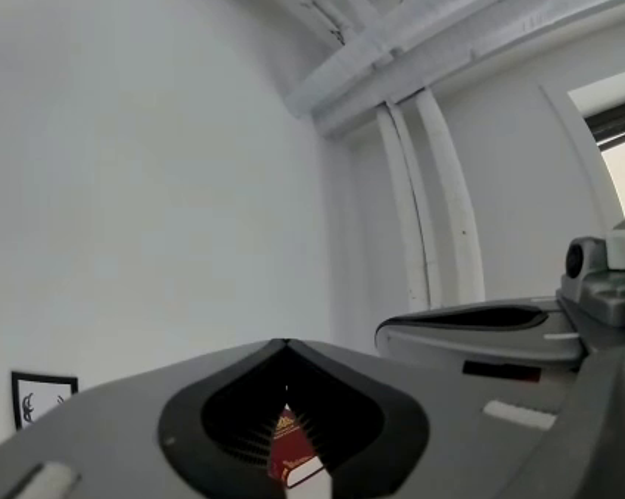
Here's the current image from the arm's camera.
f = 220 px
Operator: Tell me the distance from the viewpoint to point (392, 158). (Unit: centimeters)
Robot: 91 centimeters
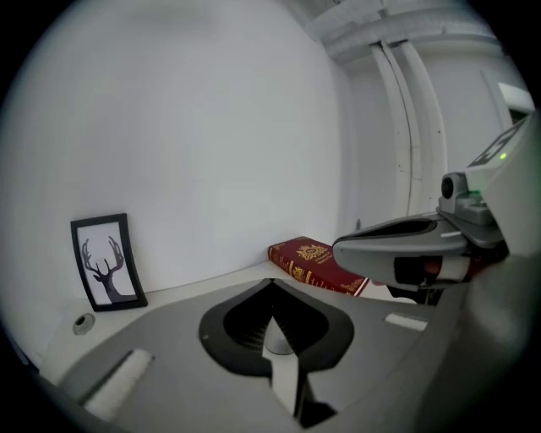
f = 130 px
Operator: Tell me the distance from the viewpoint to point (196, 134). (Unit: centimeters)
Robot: 24 centimeters
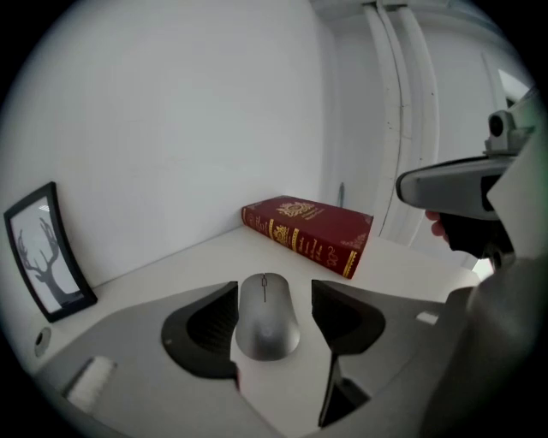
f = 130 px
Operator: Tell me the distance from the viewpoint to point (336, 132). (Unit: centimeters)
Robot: 65 centimeters
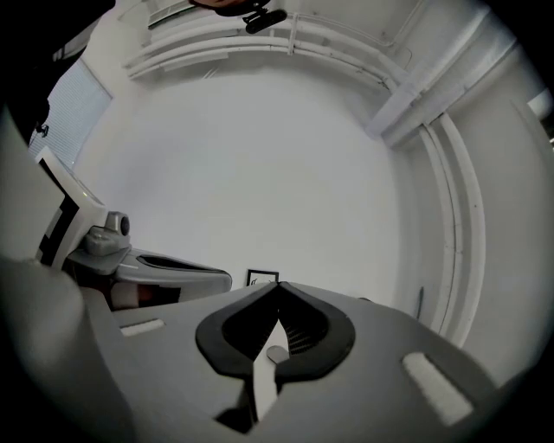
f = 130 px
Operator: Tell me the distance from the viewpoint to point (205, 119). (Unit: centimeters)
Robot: 75 centimeters
